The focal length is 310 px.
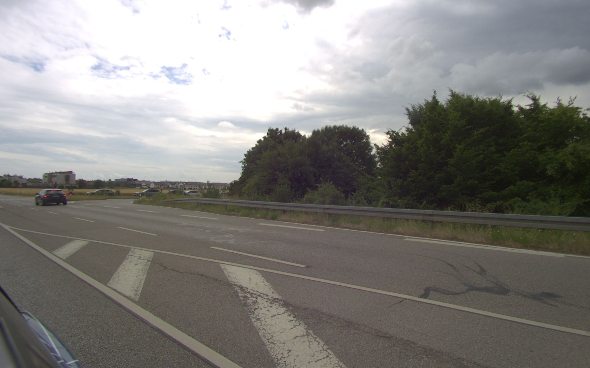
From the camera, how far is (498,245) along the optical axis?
722 centimetres

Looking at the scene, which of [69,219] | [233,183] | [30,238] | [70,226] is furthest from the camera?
[233,183]

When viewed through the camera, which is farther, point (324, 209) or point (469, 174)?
point (469, 174)

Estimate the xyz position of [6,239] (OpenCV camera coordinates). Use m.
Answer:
(-8.48, 1.63, 9.15)

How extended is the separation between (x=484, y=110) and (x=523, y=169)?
3177 mm

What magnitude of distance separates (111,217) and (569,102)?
23890mm

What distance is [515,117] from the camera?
14.2 meters

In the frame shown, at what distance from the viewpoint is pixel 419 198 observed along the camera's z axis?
52.7ft

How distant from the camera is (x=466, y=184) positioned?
13.7m

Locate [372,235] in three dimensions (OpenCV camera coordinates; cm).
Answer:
(242, 151, 901)

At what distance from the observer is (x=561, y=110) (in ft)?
42.6

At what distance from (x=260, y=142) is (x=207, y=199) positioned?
1598cm

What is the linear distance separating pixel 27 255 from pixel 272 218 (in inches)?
331

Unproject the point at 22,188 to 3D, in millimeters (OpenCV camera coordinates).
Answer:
(-53691, 1013, 61444)

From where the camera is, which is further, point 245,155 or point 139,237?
point 245,155

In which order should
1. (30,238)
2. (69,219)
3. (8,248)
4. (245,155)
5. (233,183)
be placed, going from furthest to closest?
(245,155)
(233,183)
(69,219)
(30,238)
(8,248)

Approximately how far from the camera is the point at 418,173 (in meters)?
15.5

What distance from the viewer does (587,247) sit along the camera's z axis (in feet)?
21.5

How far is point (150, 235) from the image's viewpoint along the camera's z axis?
9.36 m

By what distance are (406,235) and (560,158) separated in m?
8.48

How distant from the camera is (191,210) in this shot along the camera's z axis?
65.3ft

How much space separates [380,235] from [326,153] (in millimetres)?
18857

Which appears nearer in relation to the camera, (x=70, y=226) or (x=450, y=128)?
(x=70, y=226)
